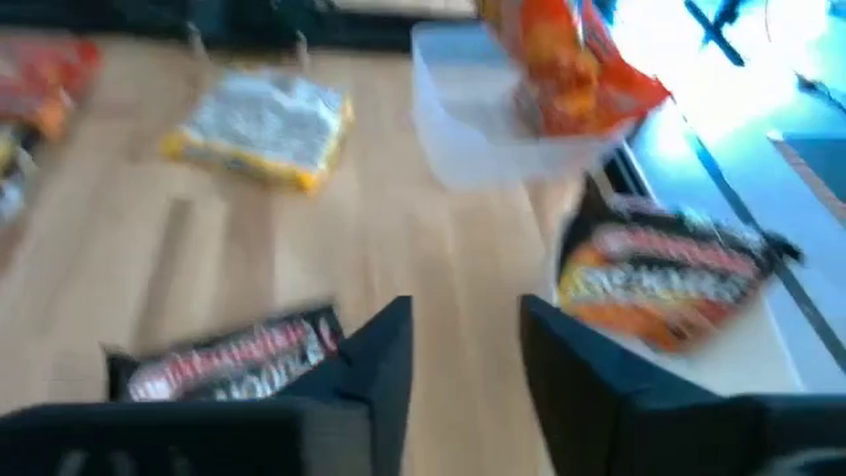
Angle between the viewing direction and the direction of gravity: 36 degrees
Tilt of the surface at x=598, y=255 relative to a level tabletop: 77 degrees
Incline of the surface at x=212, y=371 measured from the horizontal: 4 degrees
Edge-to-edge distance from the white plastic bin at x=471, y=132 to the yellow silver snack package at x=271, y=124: 56 mm
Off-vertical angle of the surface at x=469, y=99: 89 degrees
